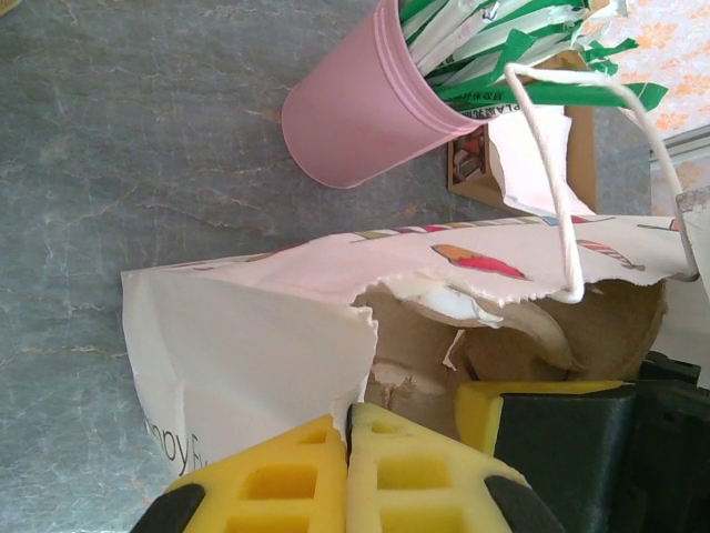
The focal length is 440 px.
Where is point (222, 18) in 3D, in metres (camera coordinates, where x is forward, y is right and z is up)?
(0.359, -0.105, 0.206)

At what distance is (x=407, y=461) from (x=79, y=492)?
0.287 m

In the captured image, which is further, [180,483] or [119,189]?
[119,189]

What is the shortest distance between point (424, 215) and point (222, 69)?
237 mm

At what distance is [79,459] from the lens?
0.270 m

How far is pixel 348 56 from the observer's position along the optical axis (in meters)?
0.292

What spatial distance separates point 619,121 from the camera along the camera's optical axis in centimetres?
75.6

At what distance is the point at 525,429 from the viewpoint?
0.135 meters

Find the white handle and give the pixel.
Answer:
(548, 159)

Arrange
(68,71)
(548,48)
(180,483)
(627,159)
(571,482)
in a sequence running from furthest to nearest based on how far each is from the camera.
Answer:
(627,159)
(68,71)
(548,48)
(571,482)
(180,483)

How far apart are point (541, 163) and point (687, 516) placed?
1.592 ft

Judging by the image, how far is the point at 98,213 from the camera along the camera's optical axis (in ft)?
0.956

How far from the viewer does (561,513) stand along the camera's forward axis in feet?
0.414

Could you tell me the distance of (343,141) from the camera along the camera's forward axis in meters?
0.333

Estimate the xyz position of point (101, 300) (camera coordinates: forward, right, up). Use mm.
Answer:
(287, -164, -22)

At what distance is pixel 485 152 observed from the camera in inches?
17.52

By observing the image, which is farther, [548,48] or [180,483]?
[548,48]

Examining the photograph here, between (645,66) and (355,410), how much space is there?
82.6 cm
